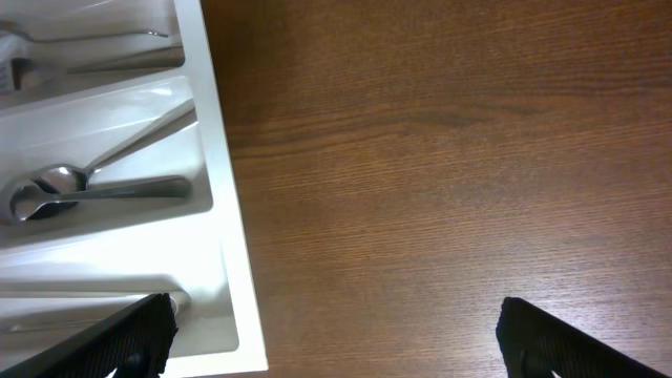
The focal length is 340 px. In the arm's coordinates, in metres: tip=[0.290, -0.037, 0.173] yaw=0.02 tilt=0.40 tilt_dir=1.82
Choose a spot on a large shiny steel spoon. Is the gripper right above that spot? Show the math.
Large shiny steel spoon: at (59, 177)
Spot straight below the gripper: (356, 222)
Offset right in the picture ~ -0.267 m
Offset up in the picture ~ 0.036 m
Picture right, in the arm's axes = (cos(yaw), sin(yaw)) = (cos(0.02), sin(0.02)) = (1.000, 0.020)
Picture up, in the arm's axes = (-sin(yaw), cos(yaw)) = (-0.020, 1.000)
Move = offset right * picture right + offset up * picture up = -0.267 * (1.000, 0.020) + 0.036 * (-0.020, 1.000) = (-0.268, 0.031) m
New position = tip + move = (0.290, -0.037) + (-0.268, 0.031) = (0.022, -0.006) m
Length of the move = sqrt((-0.268)**2 + 0.031**2) = 0.270 m
Lined up (within 0.02 m)? 0.270 >= 0.02, so no
